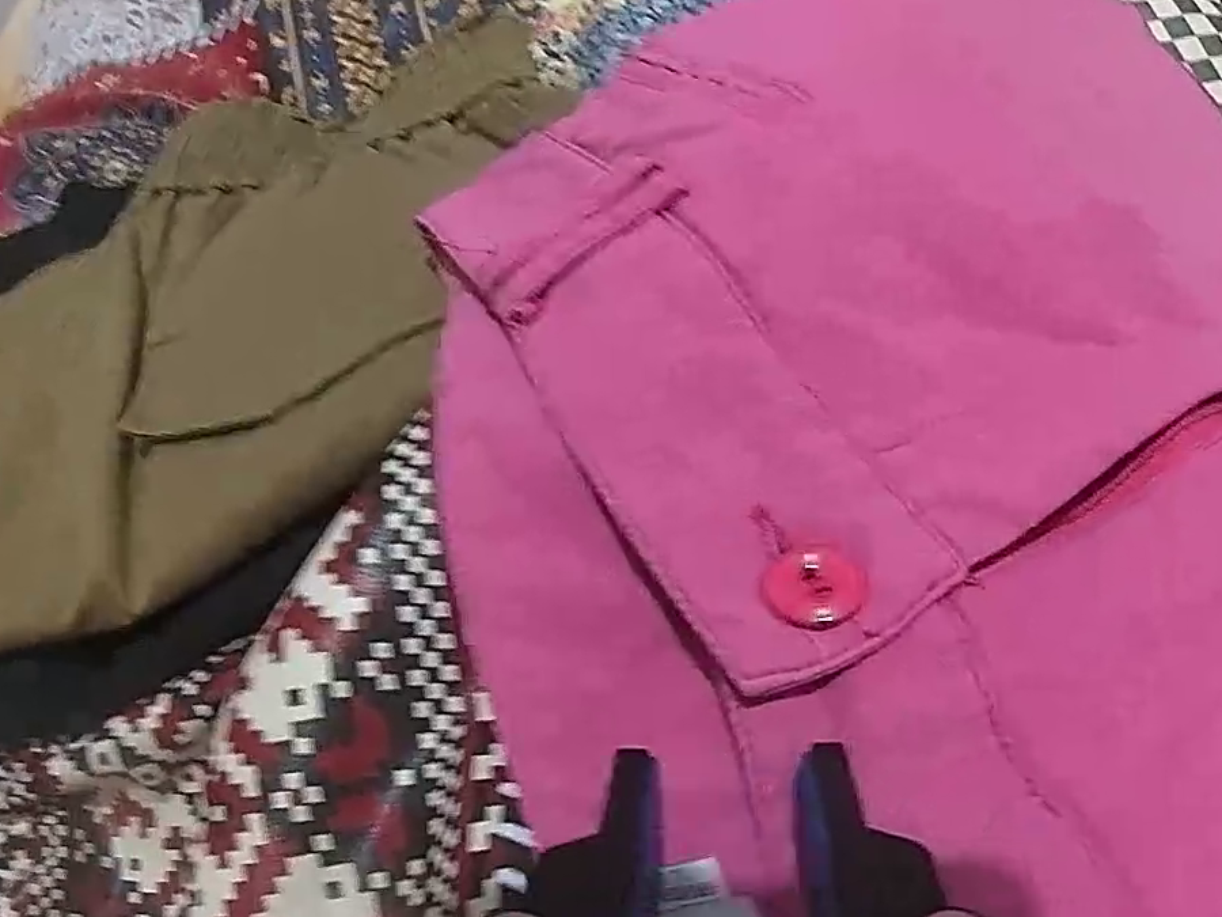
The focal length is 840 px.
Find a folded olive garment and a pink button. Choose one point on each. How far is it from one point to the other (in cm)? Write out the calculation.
Folded olive garment: pixel (97, 453), depth ≈ 19.7 cm
Pink button: pixel (812, 582), depth ≈ 12.6 cm
Offset in the image plane ≈ 20.5 cm
Depth offset = 19.7 − 12.6 = 7.1 cm
Distance = √(offset in the image plane² + depth offset²) = √(20.5² + 7.1²) = 21.7 cm
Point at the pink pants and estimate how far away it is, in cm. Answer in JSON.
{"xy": [993, 398], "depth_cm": 14.3}
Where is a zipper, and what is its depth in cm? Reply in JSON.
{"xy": [1169, 453], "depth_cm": 14.2}
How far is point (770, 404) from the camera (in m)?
0.14
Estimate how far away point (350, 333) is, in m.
0.20
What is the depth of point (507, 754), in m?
0.12
